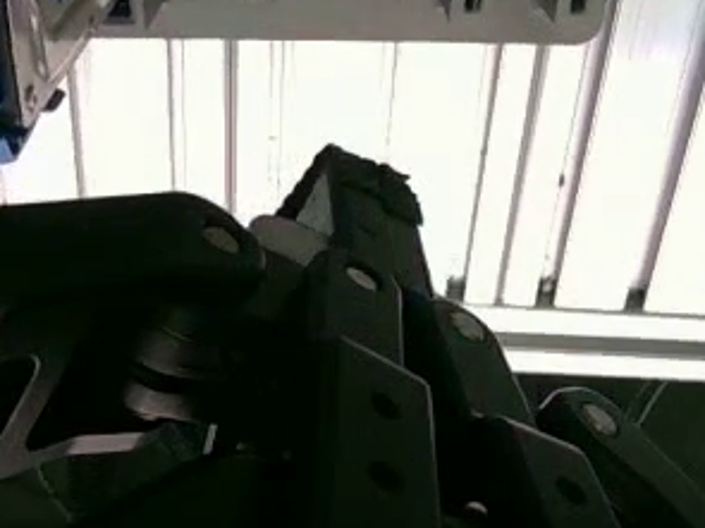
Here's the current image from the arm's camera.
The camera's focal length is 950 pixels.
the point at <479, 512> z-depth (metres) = 0.10
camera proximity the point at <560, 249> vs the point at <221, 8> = point at <221, 8>
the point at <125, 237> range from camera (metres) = 0.11
